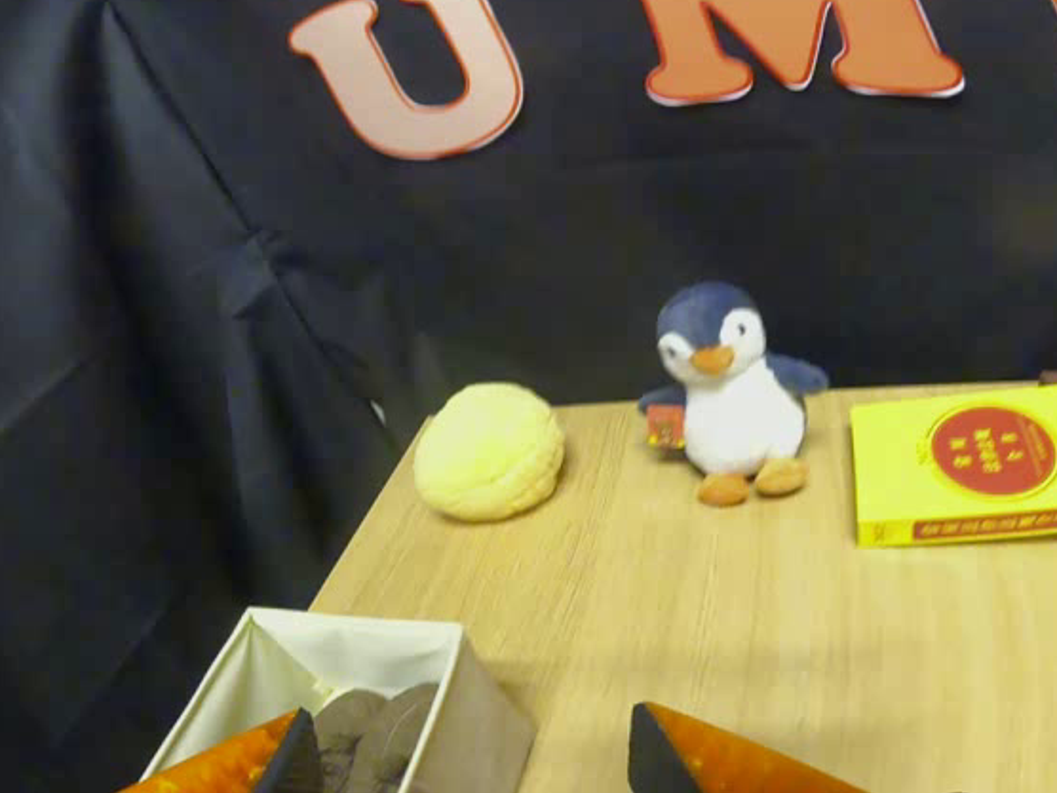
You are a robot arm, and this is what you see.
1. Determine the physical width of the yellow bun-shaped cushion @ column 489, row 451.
16.2cm
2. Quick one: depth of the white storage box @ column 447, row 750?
32.8cm
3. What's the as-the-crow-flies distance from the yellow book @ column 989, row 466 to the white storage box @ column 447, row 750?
51.6cm
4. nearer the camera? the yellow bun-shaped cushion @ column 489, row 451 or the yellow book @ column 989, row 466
The yellow book
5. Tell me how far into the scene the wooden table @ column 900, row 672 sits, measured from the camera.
36.5cm
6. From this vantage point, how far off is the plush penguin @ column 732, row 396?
54.0cm
